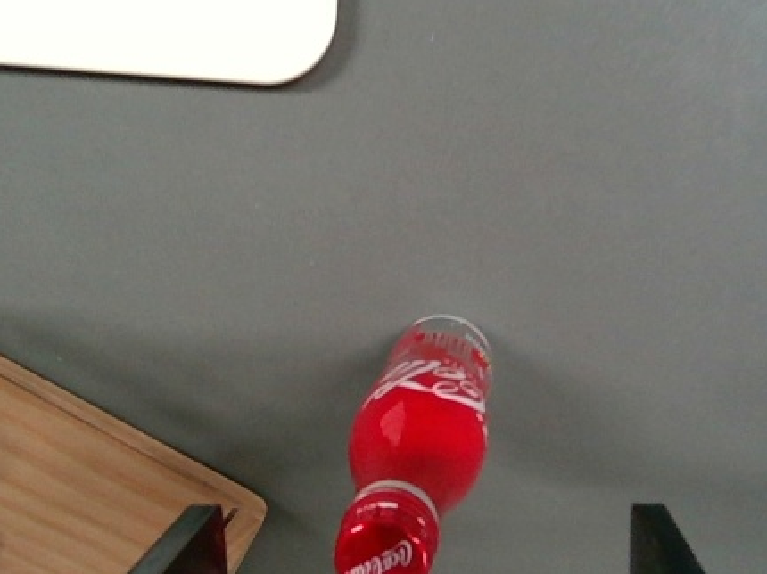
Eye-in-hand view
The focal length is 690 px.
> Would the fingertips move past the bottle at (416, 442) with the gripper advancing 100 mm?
Yes.
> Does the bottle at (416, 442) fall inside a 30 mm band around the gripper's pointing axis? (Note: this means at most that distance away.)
Yes.
